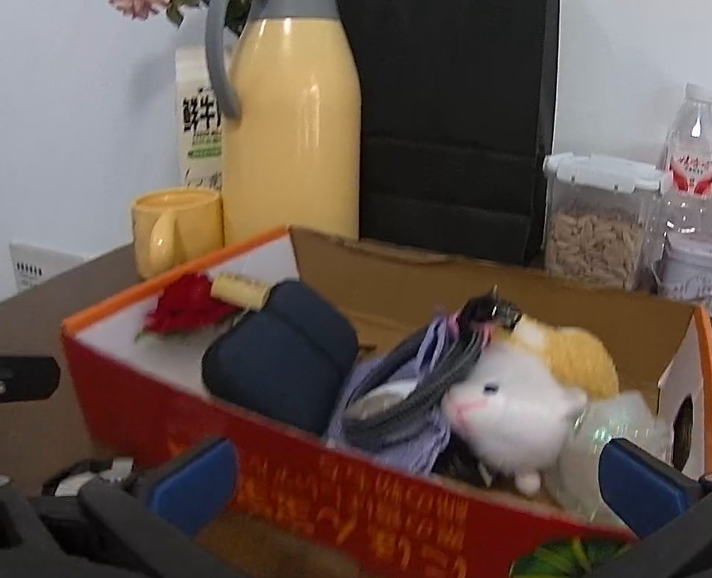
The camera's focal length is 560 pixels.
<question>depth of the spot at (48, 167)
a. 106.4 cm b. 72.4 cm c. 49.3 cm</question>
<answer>a</answer>
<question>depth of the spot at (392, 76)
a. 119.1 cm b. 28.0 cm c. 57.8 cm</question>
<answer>c</answer>
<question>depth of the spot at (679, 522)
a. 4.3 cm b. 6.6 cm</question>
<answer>b</answer>
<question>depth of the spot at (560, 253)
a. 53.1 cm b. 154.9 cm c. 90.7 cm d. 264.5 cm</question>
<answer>a</answer>
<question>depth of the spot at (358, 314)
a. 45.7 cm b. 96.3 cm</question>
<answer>a</answer>
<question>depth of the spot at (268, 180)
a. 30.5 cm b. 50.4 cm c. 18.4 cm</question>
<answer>b</answer>
